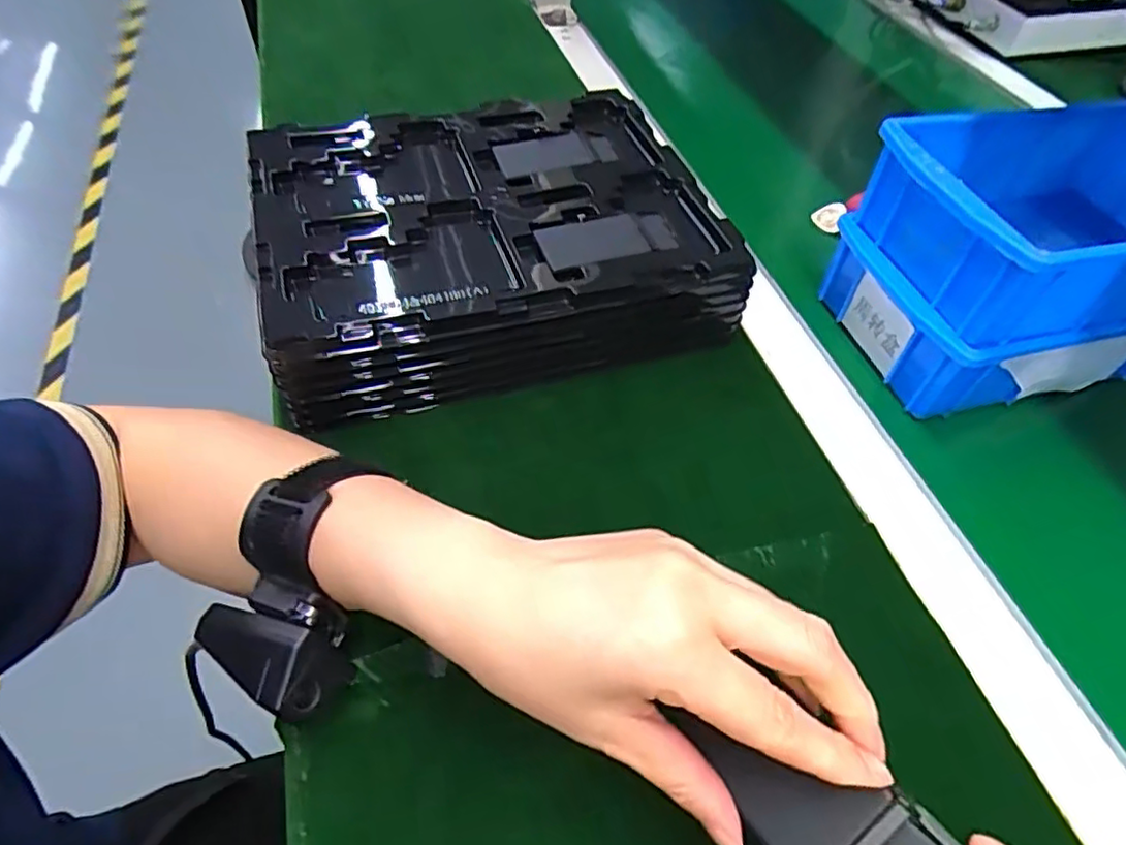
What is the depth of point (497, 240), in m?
0.39
